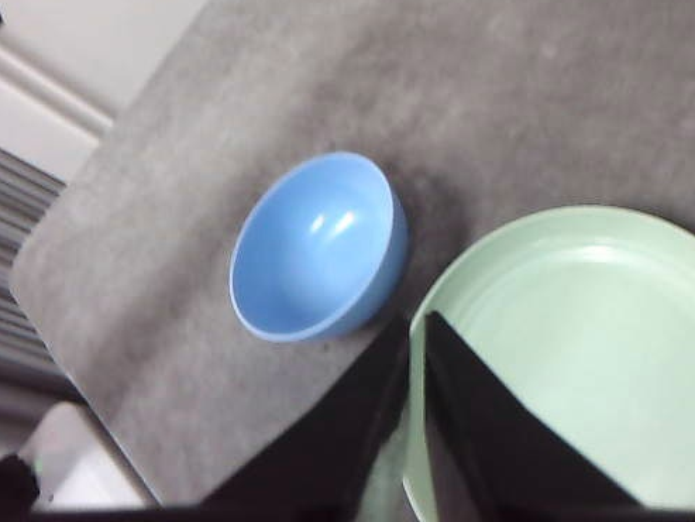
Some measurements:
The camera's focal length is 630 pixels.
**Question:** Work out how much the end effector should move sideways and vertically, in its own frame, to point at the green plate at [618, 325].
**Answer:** Right: 10.8 cm and down: 12.2 cm.

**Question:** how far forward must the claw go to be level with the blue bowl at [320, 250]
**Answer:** 32.6 cm.

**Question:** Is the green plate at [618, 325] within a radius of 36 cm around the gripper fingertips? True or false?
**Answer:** True.

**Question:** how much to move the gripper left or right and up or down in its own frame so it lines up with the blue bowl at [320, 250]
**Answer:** Left: 7.1 cm and down: 15.1 cm.

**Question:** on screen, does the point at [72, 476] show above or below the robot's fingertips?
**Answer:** Below.

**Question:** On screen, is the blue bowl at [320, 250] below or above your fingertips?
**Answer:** Above.

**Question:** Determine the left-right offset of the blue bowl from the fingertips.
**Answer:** Left: 7.1 cm.

